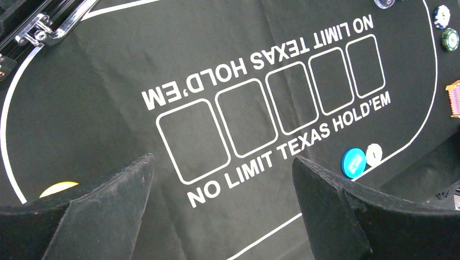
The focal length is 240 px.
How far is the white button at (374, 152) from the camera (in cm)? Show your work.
True span ~ 4.0 cm
Edge pixels: (374, 143), (374, 166)
Apparent span = 166 - 143 = 23 px
Distance = focal length * true span / apparent span = 240 * 4.0 / 23 = 41.7 cm
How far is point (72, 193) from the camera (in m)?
0.085
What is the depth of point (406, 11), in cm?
41.6
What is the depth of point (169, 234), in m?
0.290
